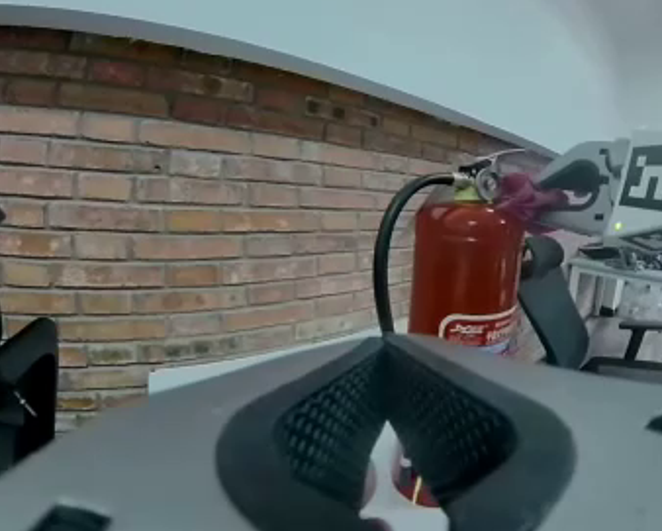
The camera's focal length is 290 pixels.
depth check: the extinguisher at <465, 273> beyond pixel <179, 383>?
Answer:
No.
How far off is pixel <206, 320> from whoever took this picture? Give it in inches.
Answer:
Looking through the camera, pixel <206, 320> is about 27.2 inches away.
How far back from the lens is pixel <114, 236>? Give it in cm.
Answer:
Along the camera's viewing axis, pixel <114, 236> is 55.7 centimeters out.
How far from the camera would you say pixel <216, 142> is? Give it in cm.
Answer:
Looking through the camera, pixel <216, 142> is about 60.1 centimeters away.
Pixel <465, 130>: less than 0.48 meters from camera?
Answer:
No.
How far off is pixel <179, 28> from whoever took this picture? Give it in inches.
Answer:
Pixel <179, 28> has a depth from the camera of 15.2 inches.
